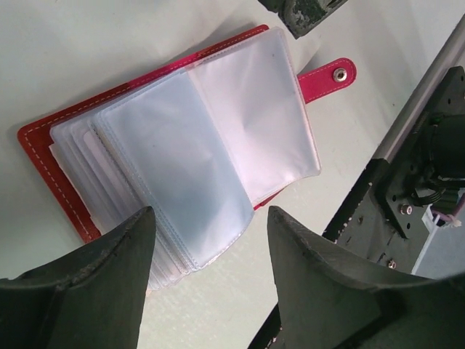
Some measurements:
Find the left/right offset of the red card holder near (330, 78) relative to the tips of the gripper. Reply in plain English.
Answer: In the left-right direction, the red card holder near (330, 78) is displaced from the claw by 3.4 inches right.
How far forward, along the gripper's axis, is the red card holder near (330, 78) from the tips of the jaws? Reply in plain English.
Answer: Depth-wise, along the approach, the red card holder near (330, 78) lies in front of the fingers by 4.6 inches.
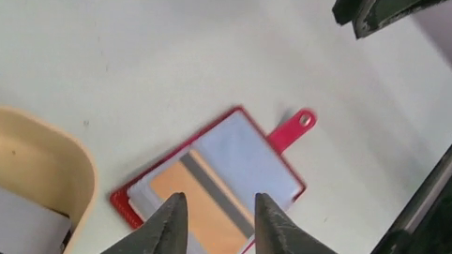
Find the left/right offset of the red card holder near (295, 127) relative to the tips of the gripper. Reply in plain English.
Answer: In the left-right direction, the red card holder near (295, 127) is displaced from the claw by 2.9 inches right.
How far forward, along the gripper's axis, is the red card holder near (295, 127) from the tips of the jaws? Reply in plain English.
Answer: Depth-wise, along the approach, the red card holder near (295, 127) lies in front of the fingers by 7.7 inches.
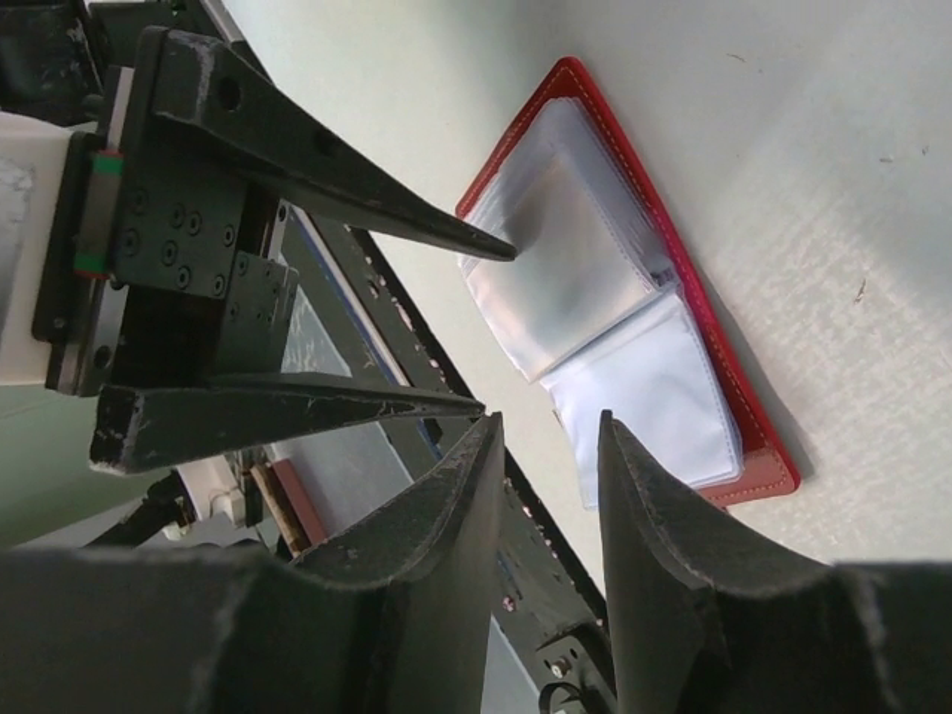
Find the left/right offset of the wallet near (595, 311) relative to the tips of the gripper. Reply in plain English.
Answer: In the left-right direction, the wallet near (595, 311) is displaced from the claw by 0.6 inches right.
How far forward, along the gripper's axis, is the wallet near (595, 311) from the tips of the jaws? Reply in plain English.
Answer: Depth-wise, along the approach, the wallet near (595, 311) lies in front of the fingers by 2.9 inches.
